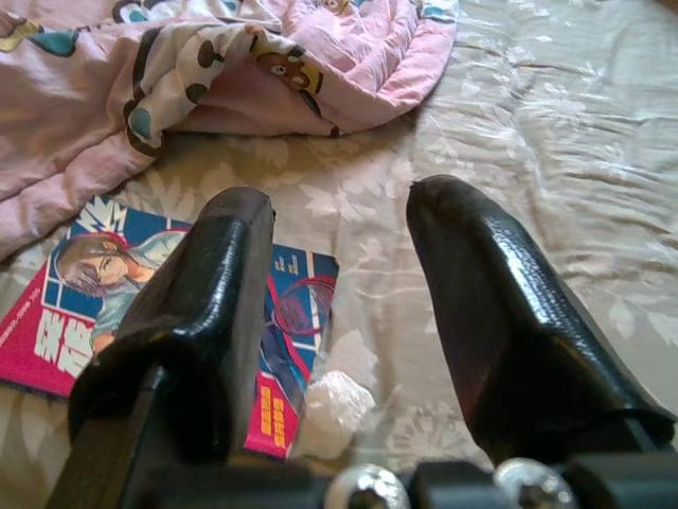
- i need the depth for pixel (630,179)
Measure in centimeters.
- About 41.0 centimeters.
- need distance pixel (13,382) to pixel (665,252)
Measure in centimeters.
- Around 48.4 centimeters, point to point.
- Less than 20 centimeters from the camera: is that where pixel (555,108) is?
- nope
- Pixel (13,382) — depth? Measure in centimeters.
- 23.5 centimeters from the camera.
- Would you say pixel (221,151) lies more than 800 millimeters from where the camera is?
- nope
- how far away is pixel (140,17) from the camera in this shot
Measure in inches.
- Maybe 16.6 inches.
